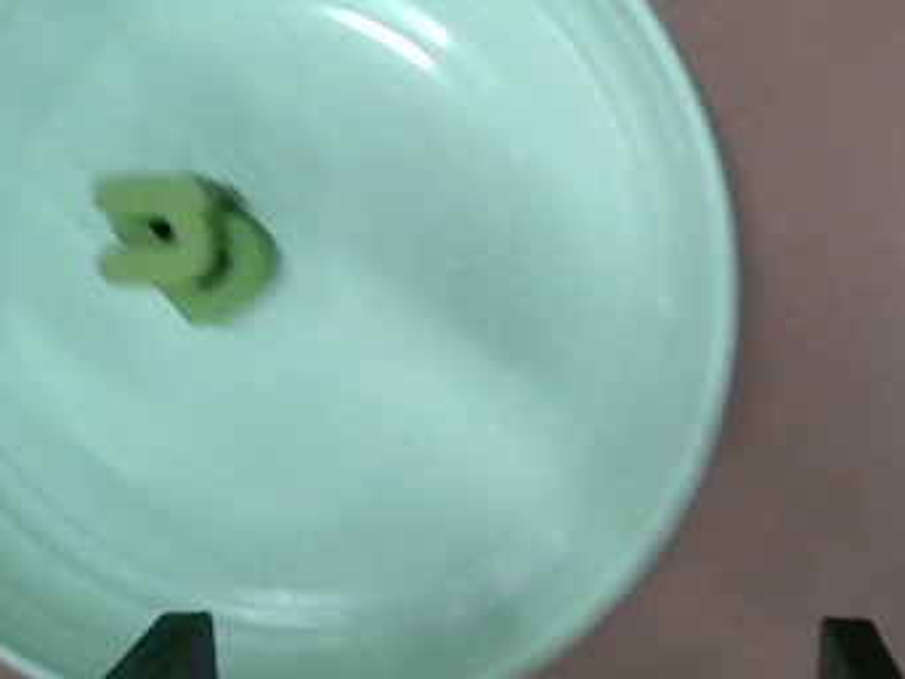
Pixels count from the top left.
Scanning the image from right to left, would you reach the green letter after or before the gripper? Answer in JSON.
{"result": "after"}
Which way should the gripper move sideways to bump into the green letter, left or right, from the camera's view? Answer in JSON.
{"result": "left"}
